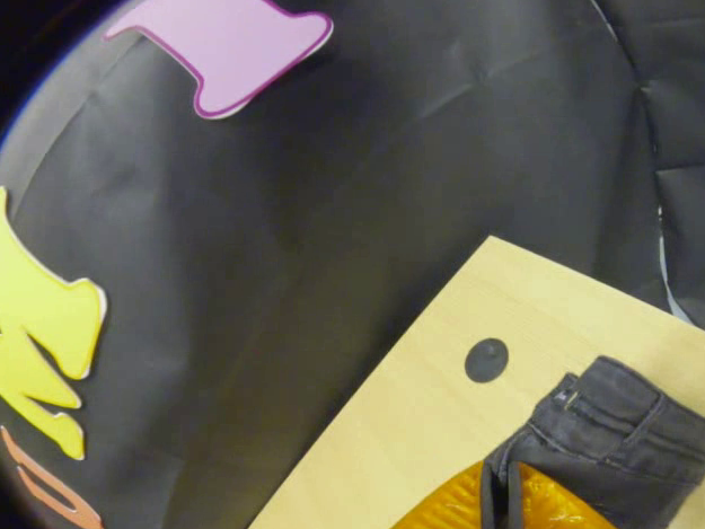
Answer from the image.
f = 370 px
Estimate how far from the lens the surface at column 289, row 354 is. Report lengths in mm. Approx. 435 millimetres
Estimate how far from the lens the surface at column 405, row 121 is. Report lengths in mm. Approx. 380 millimetres
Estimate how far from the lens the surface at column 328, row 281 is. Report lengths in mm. Approx. 424 millimetres
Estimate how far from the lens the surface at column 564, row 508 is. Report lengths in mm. Approx. 70 millimetres
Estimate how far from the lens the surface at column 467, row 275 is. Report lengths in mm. Approx. 454 millimetres
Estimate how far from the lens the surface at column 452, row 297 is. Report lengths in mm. Approx. 450 millimetres
